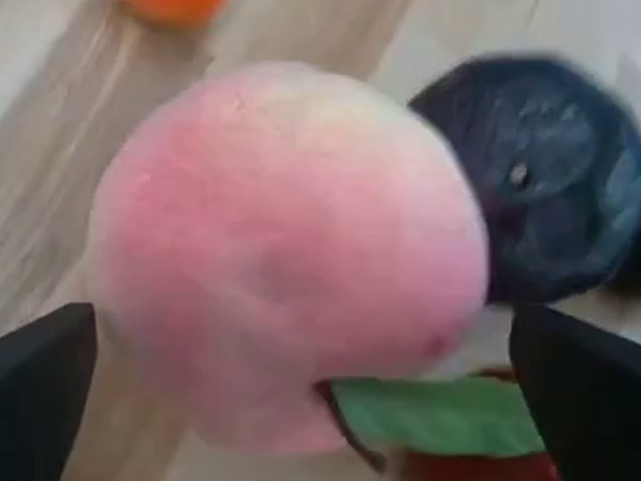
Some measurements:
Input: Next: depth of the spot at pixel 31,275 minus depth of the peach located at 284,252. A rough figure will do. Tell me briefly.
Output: Something like 5 cm.
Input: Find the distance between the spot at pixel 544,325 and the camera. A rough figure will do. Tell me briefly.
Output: Around 10 cm.
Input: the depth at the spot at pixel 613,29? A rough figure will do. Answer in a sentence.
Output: The depth is 26 cm.
